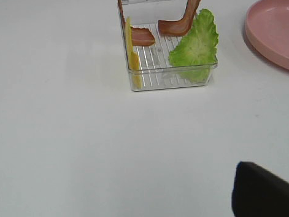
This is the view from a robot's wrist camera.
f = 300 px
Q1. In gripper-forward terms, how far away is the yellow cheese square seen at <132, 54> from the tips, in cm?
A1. 36.0 centimeters

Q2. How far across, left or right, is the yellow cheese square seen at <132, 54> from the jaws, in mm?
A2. 35 millimeters right

